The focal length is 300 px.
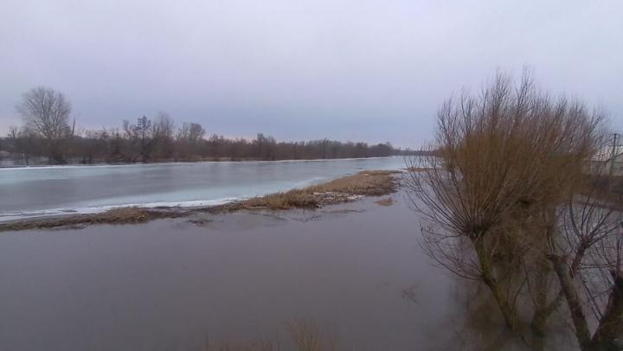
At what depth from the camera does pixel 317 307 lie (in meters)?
6.63

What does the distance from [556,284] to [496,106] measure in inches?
145

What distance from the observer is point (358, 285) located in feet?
25.4

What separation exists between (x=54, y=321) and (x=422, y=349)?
7015mm

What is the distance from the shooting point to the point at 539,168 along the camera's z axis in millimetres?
4539

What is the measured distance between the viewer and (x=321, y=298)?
7.02 metres

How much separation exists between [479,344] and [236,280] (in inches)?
218

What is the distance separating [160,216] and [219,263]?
7152 millimetres

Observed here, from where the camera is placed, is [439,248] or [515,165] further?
[439,248]

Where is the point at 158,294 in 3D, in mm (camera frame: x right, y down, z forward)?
(-3545, 2762, 6980)

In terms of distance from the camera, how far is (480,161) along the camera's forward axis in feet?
14.3

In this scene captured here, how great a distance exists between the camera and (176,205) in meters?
17.0

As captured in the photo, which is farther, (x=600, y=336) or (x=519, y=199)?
(x=519, y=199)

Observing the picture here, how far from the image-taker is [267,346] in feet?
16.9

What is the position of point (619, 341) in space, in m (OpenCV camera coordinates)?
(3.63, 1.96, 3.55)

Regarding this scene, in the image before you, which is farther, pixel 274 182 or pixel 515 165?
pixel 274 182

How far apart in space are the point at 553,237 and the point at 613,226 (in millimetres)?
747

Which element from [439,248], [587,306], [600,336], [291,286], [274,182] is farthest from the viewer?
[274,182]

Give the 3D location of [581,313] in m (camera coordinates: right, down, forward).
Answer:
(3.85, 1.96, 4.28)

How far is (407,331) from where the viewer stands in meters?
5.86

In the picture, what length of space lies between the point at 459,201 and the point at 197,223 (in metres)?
11.6

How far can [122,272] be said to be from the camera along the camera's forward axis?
809 centimetres

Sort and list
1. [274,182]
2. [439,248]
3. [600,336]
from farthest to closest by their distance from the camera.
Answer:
[274,182] → [439,248] → [600,336]
